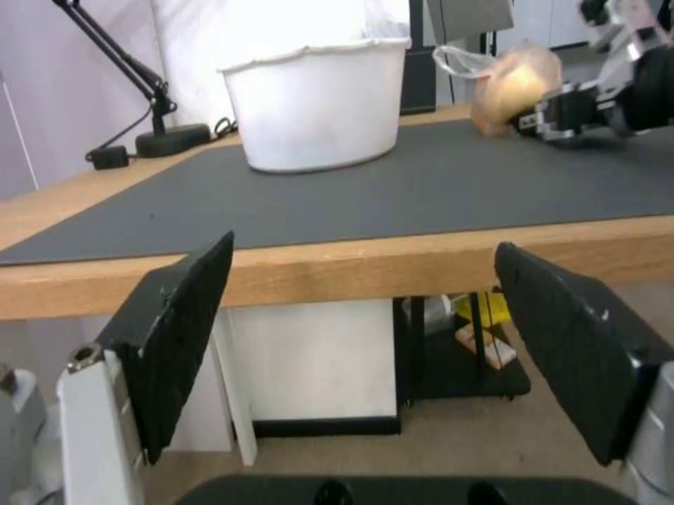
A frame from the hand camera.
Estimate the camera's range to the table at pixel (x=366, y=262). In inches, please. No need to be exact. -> ~8 in
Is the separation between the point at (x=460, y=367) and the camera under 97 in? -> yep
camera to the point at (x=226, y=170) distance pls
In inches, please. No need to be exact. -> ~18 in
